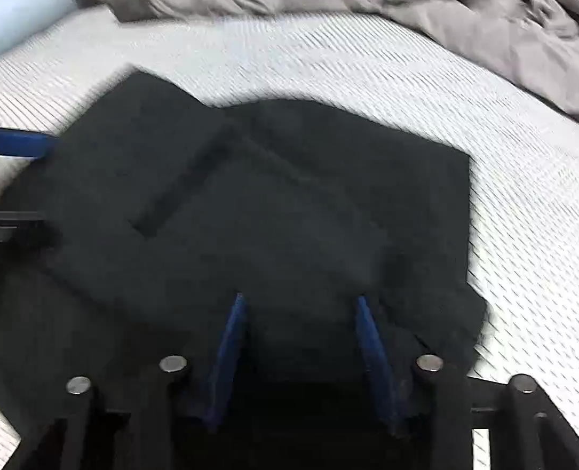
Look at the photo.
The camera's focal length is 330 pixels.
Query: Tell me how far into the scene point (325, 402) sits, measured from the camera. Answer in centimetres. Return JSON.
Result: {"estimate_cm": 11.7}
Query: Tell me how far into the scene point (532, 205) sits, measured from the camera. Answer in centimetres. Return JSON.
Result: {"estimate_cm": 20.5}
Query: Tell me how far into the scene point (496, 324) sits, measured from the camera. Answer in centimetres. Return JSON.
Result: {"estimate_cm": 14.4}
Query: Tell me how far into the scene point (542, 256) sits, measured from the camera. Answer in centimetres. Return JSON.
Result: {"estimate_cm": 17.5}
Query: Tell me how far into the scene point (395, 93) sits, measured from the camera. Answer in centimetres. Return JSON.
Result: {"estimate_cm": 28.6}
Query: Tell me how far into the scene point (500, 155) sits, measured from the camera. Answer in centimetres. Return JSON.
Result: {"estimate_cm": 24.0}
